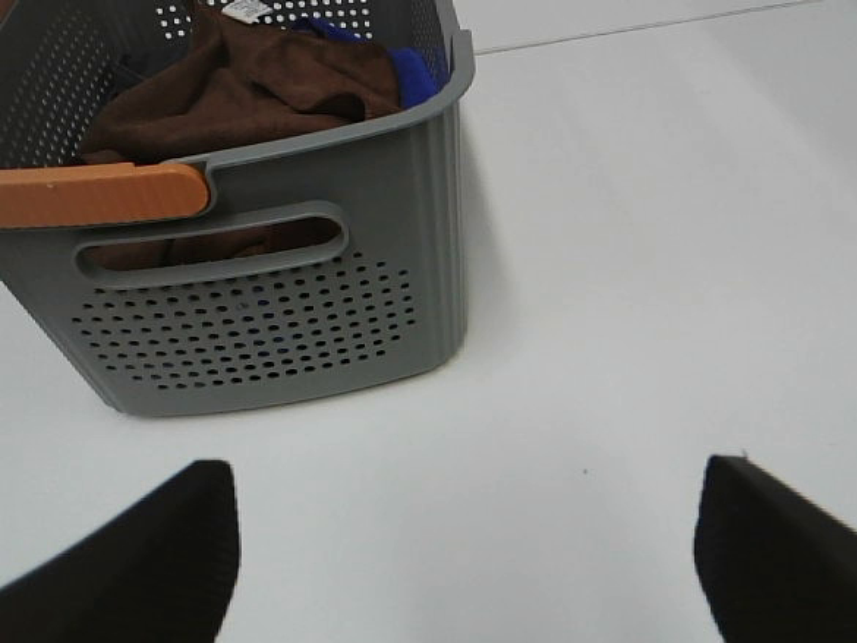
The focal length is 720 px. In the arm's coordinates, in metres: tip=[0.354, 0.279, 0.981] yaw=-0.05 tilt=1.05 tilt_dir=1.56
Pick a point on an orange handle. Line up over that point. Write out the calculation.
Orange handle: pixel (103, 195)
Spot straight below the gripper: below the picture
Gap right in the picture ≈ -0.148 m
Gap up in the picture ≈ 0.170 m
Picture right, in the arm's axes = (cos(yaw), sin(yaw)) = (cos(-0.05), sin(-0.05)) = (0.999, -0.050)
Picture up, in the arm's axes = (-sin(yaw), cos(yaw)) = (0.050, 0.999)
Move = gap right · picture right + gap up · picture up = -0.148 · (0.999, -0.050) + 0.170 · (0.050, 0.999) = (-0.139, 0.177) m
Goal = tip + move = (0.354, 0.279) + (-0.139, 0.177) = (0.215, 0.456) m
Length of the move = √((-0.139)² + 0.177²) = 0.225 m
Lined up before moving (within 0.02 m)? 0.225 ≥ 0.02, so no
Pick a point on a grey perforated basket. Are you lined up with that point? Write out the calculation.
Grey perforated basket: pixel (295, 314)
Spot straight below the gripper: below the picture
Gap right in the picture ≈ -0.097 m
Gap up in the picture ≈ 0.188 m
Picture right, in the arm's axes = (cos(yaw), sin(yaw)) = (cos(-0.05), sin(-0.05)) = (0.999, -0.050)
Picture up, in the arm's axes = (-sin(yaw), cos(yaw)) = (0.050, 0.999)
Move = gap right · picture right + gap up · picture up = -0.097 · (0.999, -0.050) + 0.188 · (0.050, 0.999) = (-0.088, 0.193) m
Goal = tip + move = (0.354, 0.279) + (-0.088, 0.193) = (0.266, 0.472) m
Length of the move = √((-0.088)² + 0.193²) = 0.212 m
Lined up (within 0.02 m)? 0.212 ≥ 0.02, so no
